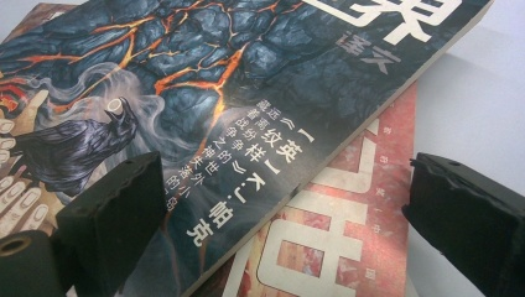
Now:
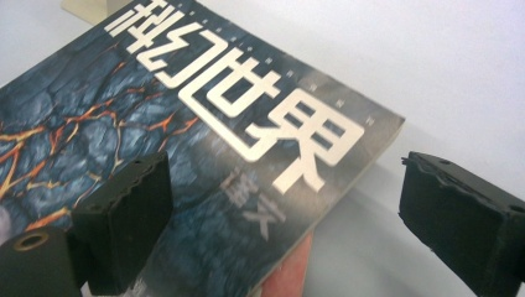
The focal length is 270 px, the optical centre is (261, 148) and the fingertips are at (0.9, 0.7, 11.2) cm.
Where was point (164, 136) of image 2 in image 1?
[273, 15]
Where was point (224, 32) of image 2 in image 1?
out of view
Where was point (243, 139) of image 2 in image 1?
[349, 13]
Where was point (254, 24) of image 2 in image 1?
out of view
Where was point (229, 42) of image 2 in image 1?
out of view
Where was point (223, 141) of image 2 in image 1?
[331, 15]
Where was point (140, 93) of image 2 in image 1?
out of view
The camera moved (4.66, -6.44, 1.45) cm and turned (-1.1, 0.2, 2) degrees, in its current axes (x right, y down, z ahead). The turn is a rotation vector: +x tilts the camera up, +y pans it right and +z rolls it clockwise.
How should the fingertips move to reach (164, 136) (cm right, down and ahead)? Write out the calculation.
Match in image 1: (273, 15)
Lens distortion: small
Without the rotation = (273, 15) rotated by (1.1, -0.2, -2) degrees = (267, 8)
Parallax in y = 8 − 136 = -128 px
Pixels from centre = 8 − 148 = -140 px
Depth = (focal length × move down − pixels from centre × move ahead) / parallax = (270 × (-6.44) − (-140) × 1.45) / (-128) = (-1738.8 − (-203)) / (-128) = -1535.8 / (-128) = 12.0 cm
Right of the camera = (x − centre x) × depth / focal length = (164 − 261) × 12.0 / 270 = -4.3 cm
Down from the camera = (y − centre y) × depth / focal length = (136 − 148) × 12.0 / 270 = -0.5 cm
Offset = (right, down, depth) − fingertips = (-4.3, -0.5, 12.0) − (0.9, 0.7, 11.2) = (-5.2, -1.2, 0.8) cm
Would the fingertips close on that exact spot? no
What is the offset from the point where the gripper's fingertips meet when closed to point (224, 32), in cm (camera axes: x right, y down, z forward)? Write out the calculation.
Match in image 1: out of view, so can't triangulate
Depth ≈ 16.1 cm
Right of the camera = (x − centre x) × depth / focal length = (224 − 261) × 16.1 / 270 = -2.2 cm
Down from the camera = (y − centre y) × depth / focal length = (32 − 148) × 16.1 / 270 = -6.9 cm
Offset = (right, down, depth) − fingertips = (-2.2, -6.9, 16.1) − (0.9, 0.7, 11.2) = (-3.1, -7.6, 4.9) cm
Would the fingertips close on that exact spot? no
